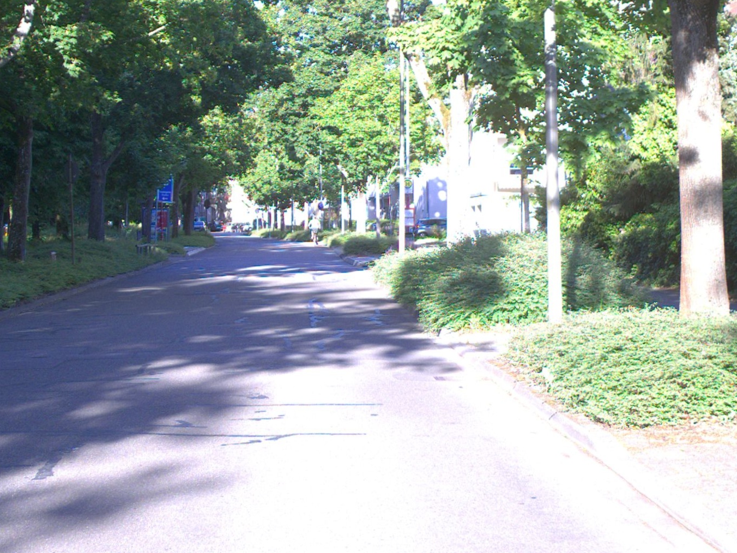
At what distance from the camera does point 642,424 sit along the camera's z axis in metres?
13.2

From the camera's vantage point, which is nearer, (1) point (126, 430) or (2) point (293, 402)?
(1) point (126, 430)

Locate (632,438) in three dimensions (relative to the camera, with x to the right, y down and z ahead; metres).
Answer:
(1.78, 1.09, 12.69)

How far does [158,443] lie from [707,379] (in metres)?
3.93

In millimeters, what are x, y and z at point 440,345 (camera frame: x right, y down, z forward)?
(899, 855, 23294)

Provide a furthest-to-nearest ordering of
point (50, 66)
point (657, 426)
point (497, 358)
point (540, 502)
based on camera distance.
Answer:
point (50, 66) → point (497, 358) → point (657, 426) → point (540, 502)

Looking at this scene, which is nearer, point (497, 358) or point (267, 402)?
point (267, 402)

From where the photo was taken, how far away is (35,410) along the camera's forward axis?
51.2 ft

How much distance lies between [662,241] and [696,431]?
87.1 feet

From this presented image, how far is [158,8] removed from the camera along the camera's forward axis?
4767 cm

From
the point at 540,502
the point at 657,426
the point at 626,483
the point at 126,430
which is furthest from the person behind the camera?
the point at 126,430

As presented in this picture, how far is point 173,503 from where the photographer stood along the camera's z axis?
34.2 ft

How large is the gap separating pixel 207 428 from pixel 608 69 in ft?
56.5

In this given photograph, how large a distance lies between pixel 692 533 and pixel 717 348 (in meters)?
4.51

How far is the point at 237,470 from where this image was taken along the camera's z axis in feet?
38.8

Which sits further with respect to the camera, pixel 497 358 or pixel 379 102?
pixel 379 102

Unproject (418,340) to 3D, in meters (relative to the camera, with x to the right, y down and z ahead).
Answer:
(0.65, 0.81, 24.16)

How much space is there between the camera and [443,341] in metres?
23.8

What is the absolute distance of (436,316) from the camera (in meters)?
28.3

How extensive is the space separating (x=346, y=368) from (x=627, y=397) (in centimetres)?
615

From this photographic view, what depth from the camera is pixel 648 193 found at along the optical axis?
139 feet

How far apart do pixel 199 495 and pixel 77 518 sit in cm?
98

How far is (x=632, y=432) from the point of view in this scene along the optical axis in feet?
43.2
